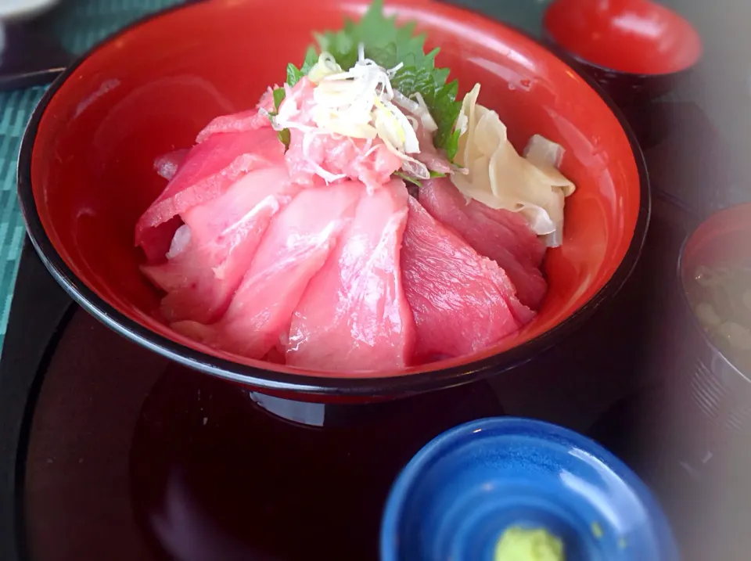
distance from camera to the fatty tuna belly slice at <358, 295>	27.5 cm
